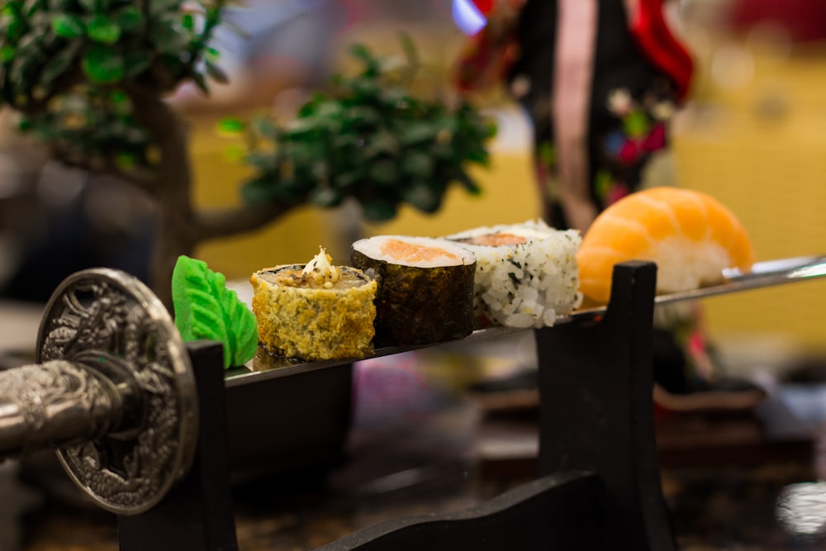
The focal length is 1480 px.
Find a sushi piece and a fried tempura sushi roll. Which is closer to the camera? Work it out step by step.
Sushi piece: at (664, 240), depth ≈ 44.8 cm
Fried tempura sushi roll: at (315, 310), depth ≈ 37.3 cm
Depths: 37.3 < 44.8
Closer to the camera: fried tempura sushi roll
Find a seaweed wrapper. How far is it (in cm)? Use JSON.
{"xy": [420, 301], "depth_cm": 38.9}
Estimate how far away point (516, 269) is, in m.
0.410
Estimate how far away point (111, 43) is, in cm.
48.0
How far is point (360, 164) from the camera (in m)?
0.548
